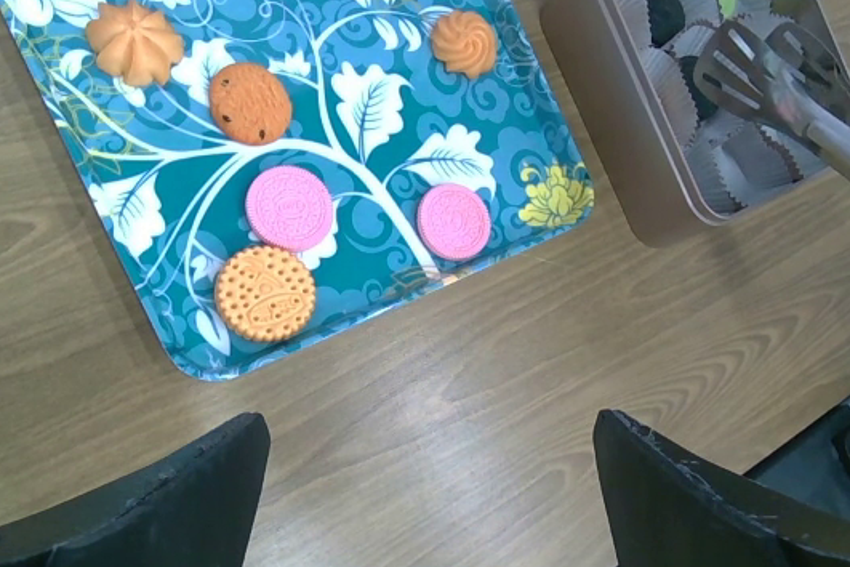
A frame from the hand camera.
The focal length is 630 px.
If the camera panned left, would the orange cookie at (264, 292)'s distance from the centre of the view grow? No.
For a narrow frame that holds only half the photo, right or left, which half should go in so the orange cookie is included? Left.
